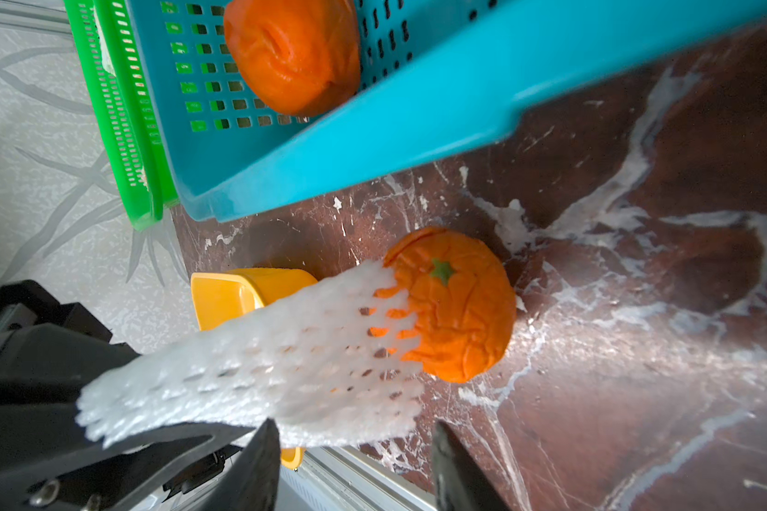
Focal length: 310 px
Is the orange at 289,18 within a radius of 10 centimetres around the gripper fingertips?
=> no
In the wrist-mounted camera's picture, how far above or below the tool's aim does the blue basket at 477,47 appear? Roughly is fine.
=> 9 centimetres up
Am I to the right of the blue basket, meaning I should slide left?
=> no
